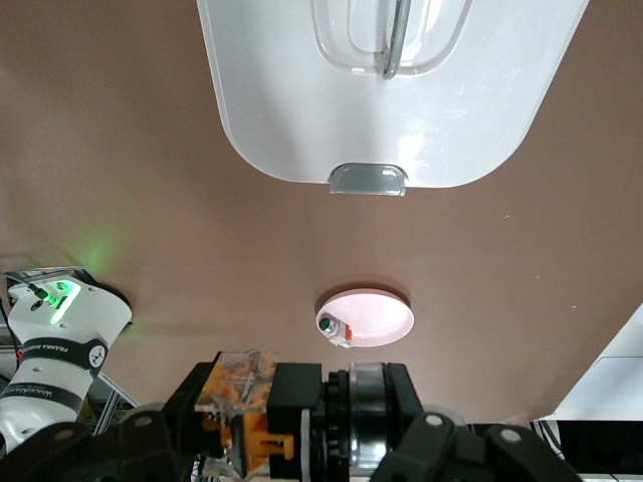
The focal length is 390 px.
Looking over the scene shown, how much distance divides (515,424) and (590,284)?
27.14 inches

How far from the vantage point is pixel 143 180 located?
530 mm

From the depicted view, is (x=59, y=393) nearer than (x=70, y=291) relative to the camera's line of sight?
Yes

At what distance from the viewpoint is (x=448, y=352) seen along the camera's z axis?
0.847 m

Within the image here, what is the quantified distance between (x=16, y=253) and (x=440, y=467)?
2.599 ft

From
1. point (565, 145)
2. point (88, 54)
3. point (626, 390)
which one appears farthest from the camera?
point (626, 390)

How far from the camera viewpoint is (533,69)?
25.9 cm

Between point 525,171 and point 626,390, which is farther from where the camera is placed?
point 626,390

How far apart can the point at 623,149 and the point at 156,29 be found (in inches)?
21.46

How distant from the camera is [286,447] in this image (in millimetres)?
117

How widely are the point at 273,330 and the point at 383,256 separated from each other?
315 millimetres

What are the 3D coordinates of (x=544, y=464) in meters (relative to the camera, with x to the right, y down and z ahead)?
(0.053, 0.053, 0.093)

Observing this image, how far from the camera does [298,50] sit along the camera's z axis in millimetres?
254

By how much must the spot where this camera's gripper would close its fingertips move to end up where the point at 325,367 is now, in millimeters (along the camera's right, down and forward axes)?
(11, 226, 756)

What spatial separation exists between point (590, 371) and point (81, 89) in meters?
1.107

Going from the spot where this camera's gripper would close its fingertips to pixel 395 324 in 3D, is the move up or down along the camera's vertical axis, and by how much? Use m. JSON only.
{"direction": "down", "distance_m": 0.092}

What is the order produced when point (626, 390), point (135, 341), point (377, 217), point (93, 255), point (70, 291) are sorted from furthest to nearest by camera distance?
1. point (626, 390)
2. point (135, 341)
3. point (70, 291)
4. point (93, 255)
5. point (377, 217)

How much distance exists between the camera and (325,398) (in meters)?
0.127

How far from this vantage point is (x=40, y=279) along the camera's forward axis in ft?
2.260

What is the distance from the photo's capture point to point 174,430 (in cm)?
11.6

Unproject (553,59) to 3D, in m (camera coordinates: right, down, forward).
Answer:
(0.151, -0.123, 0.255)

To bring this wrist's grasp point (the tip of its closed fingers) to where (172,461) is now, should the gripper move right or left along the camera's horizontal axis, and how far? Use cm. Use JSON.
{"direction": "left", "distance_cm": 2.4}

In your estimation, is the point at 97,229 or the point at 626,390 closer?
the point at 97,229

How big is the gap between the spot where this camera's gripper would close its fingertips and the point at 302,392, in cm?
4.4

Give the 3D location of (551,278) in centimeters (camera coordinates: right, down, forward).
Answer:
(37.9, 5.6, 64.8)

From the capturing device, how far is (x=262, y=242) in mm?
612

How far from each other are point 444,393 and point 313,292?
0.534m
